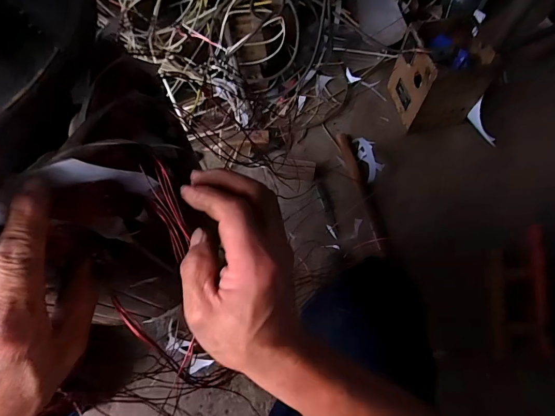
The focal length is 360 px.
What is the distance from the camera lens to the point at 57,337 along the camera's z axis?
0.737 feet

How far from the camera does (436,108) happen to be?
39.79 inches

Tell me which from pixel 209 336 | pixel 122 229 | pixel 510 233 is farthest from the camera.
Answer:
pixel 510 233

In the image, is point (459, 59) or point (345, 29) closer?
point (459, 59)

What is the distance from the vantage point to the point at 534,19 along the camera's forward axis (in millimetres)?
1143

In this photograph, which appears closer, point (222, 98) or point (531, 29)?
point (222, 98)

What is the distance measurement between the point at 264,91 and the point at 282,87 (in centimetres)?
7.9

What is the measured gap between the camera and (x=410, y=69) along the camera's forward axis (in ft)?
3.170

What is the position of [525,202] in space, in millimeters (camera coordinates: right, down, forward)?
(620, -15, 857)

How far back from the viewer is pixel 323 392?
24.1 centimetres

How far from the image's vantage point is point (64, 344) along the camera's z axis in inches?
8.97

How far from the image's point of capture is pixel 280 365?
24.2 cm

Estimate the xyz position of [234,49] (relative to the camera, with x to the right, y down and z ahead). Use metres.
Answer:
(-0.110, -0.416, 0.959)

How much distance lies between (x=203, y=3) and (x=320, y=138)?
48.8 cm

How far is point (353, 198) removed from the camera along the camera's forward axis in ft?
3.171

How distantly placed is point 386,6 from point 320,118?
42.8cm

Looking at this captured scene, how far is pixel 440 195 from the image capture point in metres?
1.098

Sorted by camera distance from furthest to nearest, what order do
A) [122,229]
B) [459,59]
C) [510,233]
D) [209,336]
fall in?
[459,59] → [510,233] → [122,229] → [209,336]

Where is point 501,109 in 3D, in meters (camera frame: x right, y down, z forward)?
(0.803, -0.353, 1.235)

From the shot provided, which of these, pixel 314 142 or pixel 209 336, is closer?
pixel 209 336

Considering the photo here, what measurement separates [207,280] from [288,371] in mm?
82

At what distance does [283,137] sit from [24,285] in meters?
0.908

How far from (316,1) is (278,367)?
0.967m
